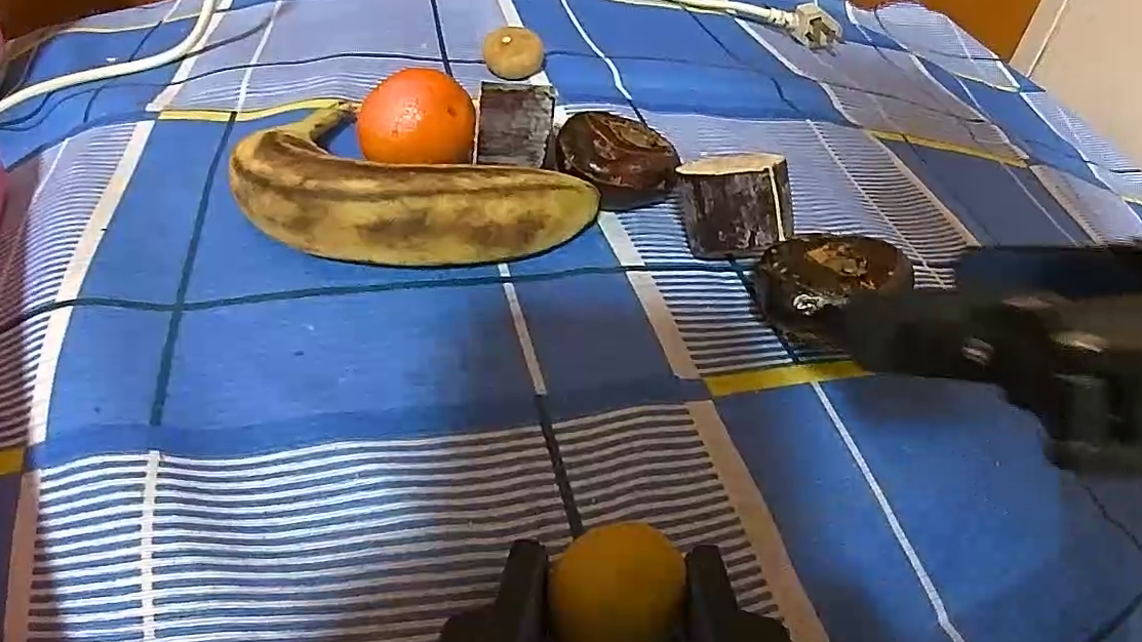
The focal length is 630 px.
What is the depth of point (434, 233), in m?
0.158
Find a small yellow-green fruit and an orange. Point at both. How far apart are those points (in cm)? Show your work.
Small yellow-green fruit: at (618, 582), depth ≈ 10.7 cm
Orange: at (419, 115), depth ≈ 17.4 cm
Difference across the image ≈ 13.3 cm
Depth difference = 17.4 - 10.7 = 6.7 cm
Total distance = sqrt(difference across the image^2 + depth difference^2) = sqrt(13.3^2 + 6.7^2) = 14.9 cm
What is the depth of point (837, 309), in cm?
16.4
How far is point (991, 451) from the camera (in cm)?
17.3
